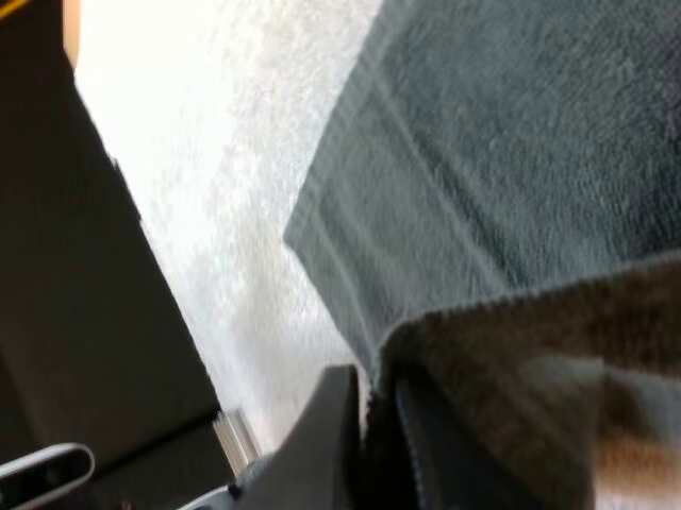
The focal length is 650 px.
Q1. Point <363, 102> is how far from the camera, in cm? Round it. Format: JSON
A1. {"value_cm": 29}

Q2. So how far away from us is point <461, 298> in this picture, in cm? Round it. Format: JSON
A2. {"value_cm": 27}

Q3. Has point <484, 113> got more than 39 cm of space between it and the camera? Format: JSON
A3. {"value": false}

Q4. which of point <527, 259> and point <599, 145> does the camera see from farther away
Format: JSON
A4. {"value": "point <527, 259>"}

